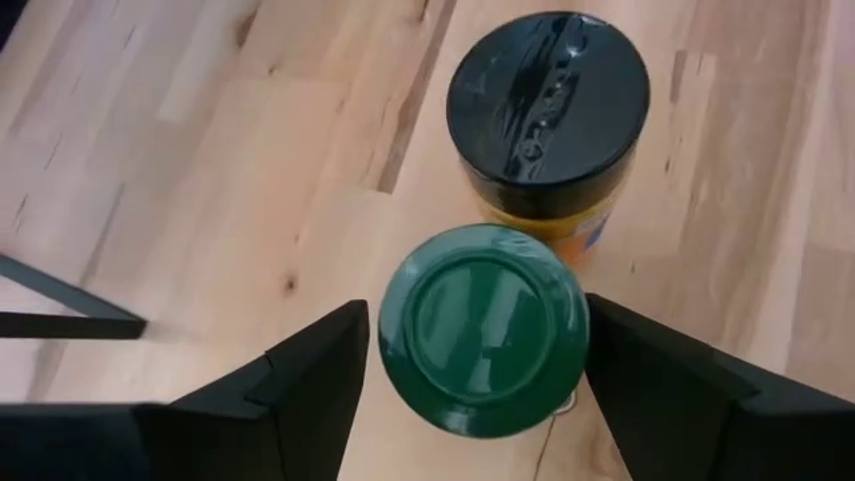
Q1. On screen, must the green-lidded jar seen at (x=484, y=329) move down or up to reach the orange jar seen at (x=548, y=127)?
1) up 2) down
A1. 1

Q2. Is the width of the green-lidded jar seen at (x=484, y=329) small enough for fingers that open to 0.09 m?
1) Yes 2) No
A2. 1

